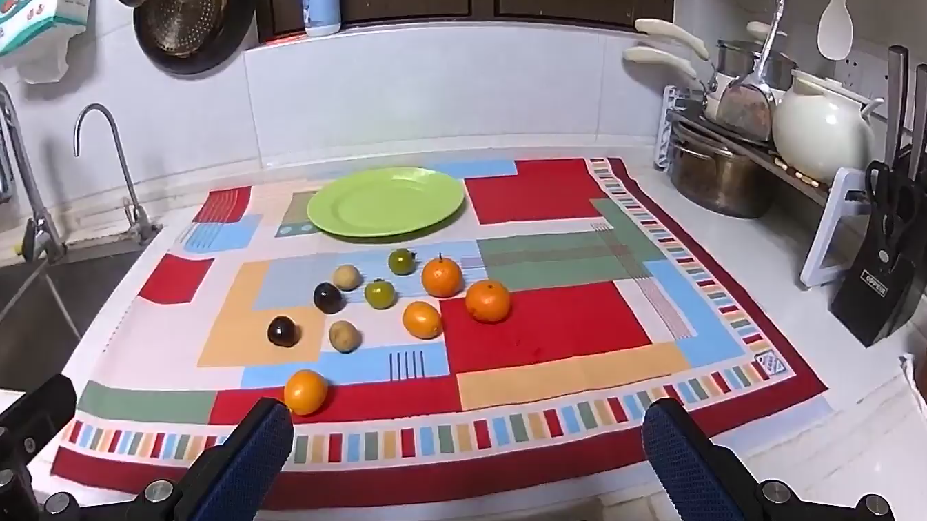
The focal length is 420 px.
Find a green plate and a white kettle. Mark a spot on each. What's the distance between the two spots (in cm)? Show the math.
Green plate: pixel (391, 200), depth ~ 60.0 cm
White kettle: pixel (819, 122), depth ~ 35.4 cm
Difference across the image ~ 53.9 cm
Depth difference = 60.0 - 35.4 = 24.6 cm
Total distance = sqrt(difference across the image**2 + depth difference**2) = sqrt(53.9**2 + 24.6**2) = 59.2 cm
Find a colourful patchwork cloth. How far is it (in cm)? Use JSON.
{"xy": [624, 315], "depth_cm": 39.6}
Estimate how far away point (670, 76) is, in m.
0.657
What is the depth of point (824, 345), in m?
0.340
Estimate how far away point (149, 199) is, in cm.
61.2
